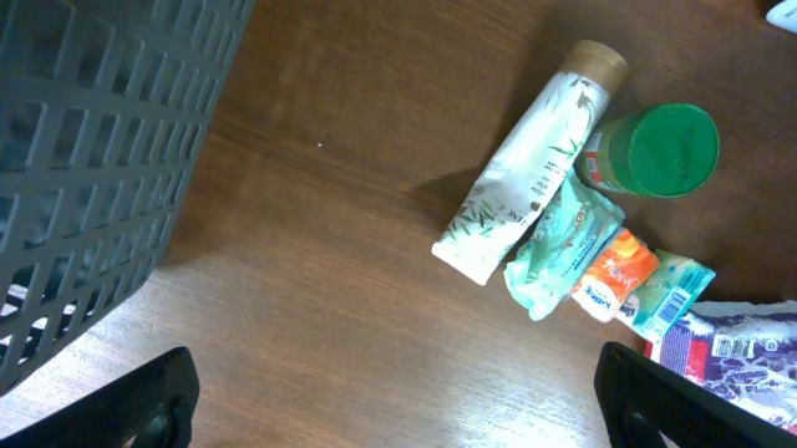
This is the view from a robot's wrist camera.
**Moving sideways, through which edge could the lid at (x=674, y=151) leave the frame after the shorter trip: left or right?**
right

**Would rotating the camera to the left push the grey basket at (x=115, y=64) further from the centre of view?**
no

